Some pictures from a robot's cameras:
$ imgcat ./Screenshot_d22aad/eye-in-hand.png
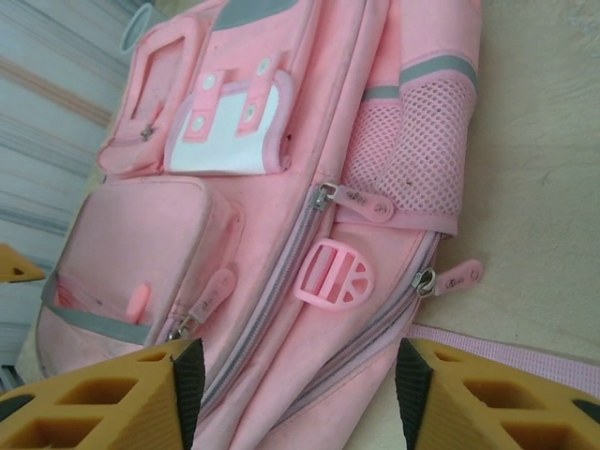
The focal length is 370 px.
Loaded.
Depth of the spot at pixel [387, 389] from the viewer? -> 19.8 centimeters
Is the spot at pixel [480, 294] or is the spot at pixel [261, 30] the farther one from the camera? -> The spot at pixel [261, 30]
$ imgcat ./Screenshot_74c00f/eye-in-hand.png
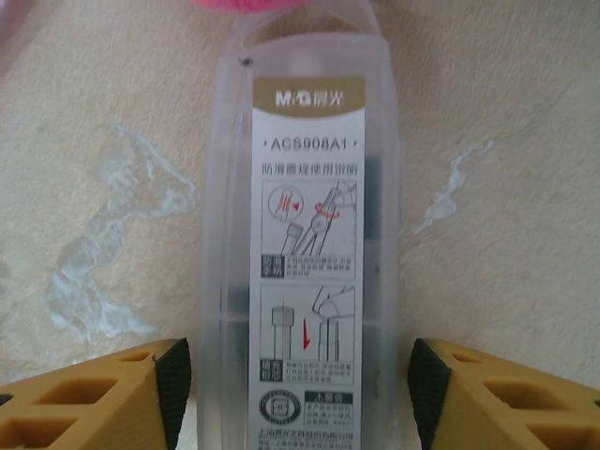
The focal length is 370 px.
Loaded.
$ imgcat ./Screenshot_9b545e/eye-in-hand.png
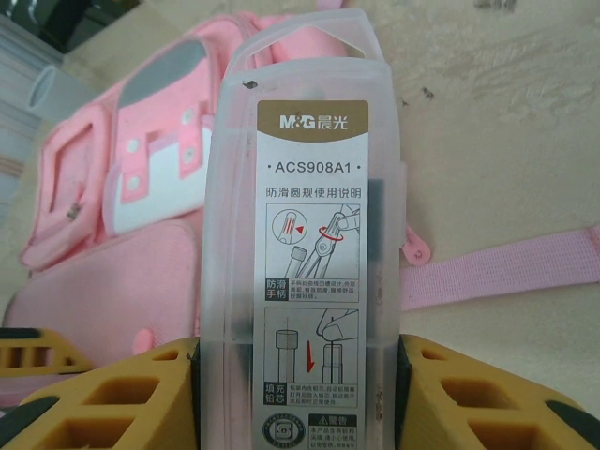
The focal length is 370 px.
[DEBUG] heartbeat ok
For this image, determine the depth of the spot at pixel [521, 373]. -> 17.6 centimeters
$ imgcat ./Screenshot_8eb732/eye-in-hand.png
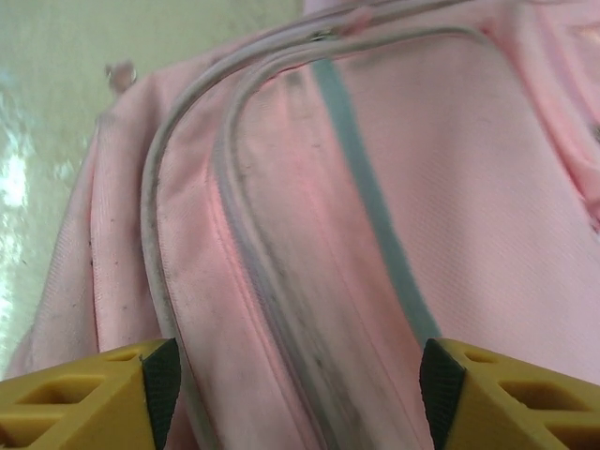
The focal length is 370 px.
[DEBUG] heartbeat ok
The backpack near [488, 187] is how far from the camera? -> 15.9 centimeters
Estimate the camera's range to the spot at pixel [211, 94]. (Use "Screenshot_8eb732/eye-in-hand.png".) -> 15.5 centimeters
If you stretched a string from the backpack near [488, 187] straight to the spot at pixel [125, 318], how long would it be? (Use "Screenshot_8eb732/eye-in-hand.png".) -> 15.4 centimeters
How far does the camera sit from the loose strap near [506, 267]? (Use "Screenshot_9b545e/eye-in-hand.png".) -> 19.3 centimeters
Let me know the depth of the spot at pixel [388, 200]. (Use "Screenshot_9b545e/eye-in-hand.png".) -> 8.1 centimeters
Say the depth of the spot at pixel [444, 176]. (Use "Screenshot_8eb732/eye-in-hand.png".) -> 15.9 centimeters
